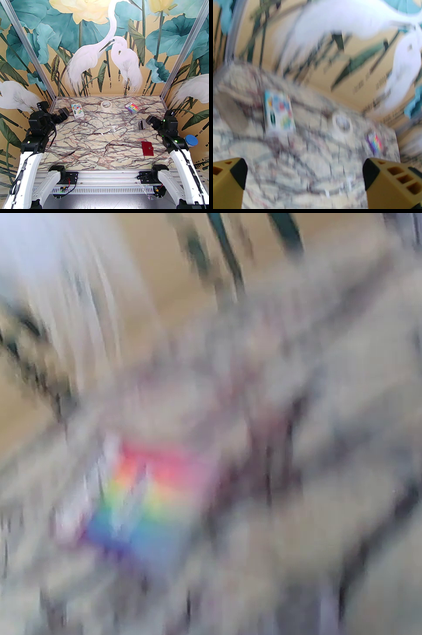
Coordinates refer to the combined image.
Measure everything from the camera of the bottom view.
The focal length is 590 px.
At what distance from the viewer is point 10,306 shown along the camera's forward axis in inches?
20.47

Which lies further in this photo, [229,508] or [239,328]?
[239,328]

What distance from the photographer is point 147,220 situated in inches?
20.28

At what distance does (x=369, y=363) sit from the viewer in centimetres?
42.5

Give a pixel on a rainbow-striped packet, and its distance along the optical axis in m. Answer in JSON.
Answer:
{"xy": [138, 502], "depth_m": 0.426}

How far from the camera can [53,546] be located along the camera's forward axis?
46.5 centimetres

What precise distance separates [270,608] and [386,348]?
0.697ft

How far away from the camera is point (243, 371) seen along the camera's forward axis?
0.483m

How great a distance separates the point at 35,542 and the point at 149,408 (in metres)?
0.151

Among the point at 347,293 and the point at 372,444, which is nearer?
the point at 372,444

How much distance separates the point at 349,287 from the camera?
0.488 m

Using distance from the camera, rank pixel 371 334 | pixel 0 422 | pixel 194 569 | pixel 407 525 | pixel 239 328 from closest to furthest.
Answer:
pixel 407 525 → pixel 194 569 → pixel 371 334 → pixel 239 328 → pixel 0 422

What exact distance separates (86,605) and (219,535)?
11.5 centimetres

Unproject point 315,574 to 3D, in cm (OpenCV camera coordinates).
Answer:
(6.3, 9.0, 34.2)

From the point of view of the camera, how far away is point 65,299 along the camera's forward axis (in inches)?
21.09

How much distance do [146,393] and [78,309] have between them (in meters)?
0.110

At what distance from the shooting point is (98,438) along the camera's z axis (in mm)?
519

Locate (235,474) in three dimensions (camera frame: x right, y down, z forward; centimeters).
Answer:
(1.8, 3.6, 41.9)
